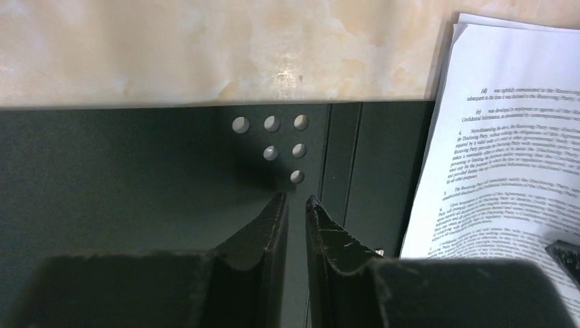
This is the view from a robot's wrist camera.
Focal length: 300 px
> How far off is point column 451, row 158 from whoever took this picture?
0.194 m
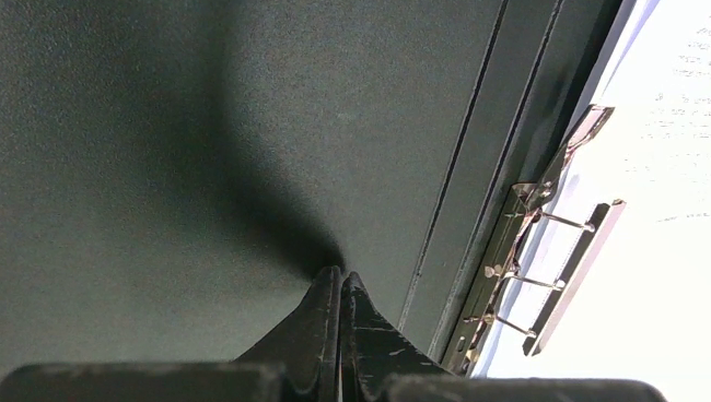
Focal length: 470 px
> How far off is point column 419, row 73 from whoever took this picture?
0.125 m
